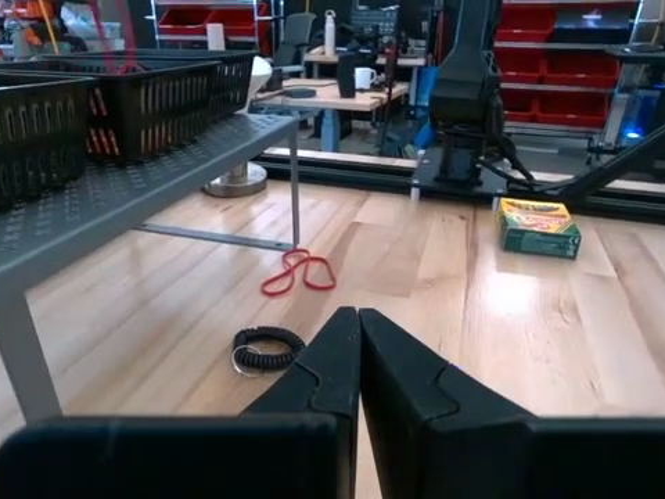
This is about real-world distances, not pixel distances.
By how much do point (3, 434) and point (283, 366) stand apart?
170mm

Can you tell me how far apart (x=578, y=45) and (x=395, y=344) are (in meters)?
4.11

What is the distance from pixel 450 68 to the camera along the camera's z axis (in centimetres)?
55.5

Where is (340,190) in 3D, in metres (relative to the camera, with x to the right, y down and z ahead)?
(0.010, -0.085, 0.648)

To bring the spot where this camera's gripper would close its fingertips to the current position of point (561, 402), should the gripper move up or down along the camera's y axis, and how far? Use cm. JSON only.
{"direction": "down", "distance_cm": 7.8}

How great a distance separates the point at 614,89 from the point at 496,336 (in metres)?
3.91

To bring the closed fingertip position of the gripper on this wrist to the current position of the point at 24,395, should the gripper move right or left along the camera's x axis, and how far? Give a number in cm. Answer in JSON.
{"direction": "left", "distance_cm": 12.8}

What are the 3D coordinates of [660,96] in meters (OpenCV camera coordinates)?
(2.303, -1.078, 3.211)

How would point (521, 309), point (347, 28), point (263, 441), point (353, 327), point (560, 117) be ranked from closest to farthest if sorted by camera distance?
1. point (263, 441)
2. point (353, 327)
3. point (521, 309)
4. point (347, 28)
5. point (560, 117)

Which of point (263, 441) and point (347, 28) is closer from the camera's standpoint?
point (263, 441)

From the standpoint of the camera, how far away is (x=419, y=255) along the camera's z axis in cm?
47.1

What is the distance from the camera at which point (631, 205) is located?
56.5 cm

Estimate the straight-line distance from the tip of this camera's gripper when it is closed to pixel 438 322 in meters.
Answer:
0.27

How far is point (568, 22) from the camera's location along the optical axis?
346.7 cm

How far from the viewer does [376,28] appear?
11.203 feet

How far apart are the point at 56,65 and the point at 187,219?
22.8cm

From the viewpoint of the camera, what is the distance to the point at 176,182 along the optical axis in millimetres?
248

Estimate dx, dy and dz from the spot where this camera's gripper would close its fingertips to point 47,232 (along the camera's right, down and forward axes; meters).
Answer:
(-0.126, -0.027, 0.073)

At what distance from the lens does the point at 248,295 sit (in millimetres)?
394

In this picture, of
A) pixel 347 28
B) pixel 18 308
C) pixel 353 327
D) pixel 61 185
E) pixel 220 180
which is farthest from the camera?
pixel 347 28

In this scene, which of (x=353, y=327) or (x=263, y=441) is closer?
(x=263, y=441)

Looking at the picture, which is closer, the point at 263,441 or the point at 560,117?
the point at 263,441

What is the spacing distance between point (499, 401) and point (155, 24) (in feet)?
15.26

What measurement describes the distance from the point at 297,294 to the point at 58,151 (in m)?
0.23

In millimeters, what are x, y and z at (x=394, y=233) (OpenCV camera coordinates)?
(70, -18, 520)

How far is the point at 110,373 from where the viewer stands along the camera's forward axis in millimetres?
302

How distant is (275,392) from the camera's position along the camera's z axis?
0.07 meters
